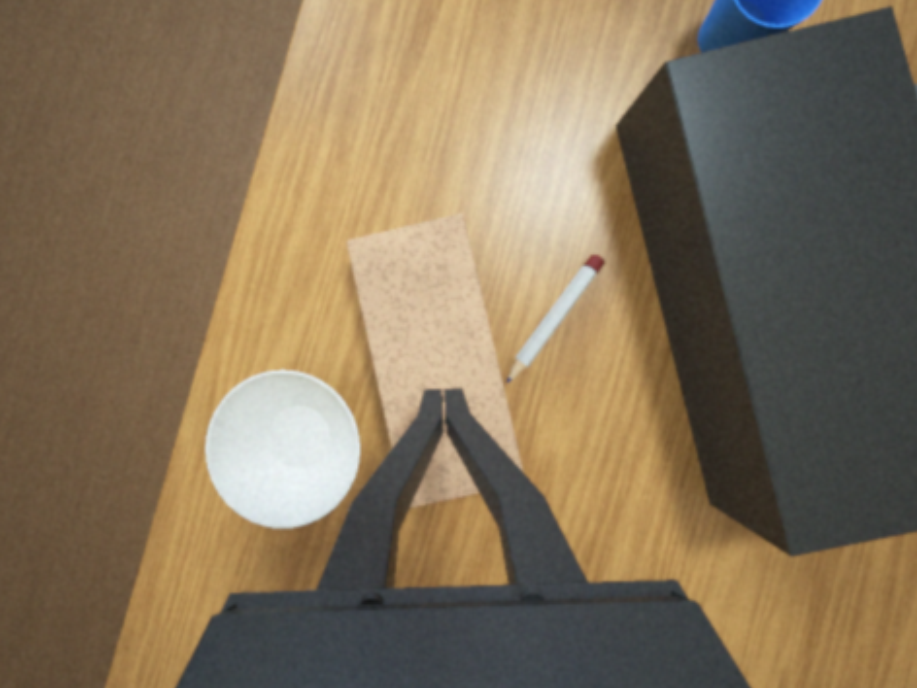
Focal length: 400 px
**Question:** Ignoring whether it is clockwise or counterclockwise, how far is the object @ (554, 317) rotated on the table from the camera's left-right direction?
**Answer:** 54 degrees

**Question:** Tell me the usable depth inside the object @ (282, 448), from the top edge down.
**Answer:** 2.5 cm

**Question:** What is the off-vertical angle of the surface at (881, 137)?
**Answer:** 90 degrees

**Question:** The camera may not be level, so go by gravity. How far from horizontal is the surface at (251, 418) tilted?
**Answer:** 43 degrees

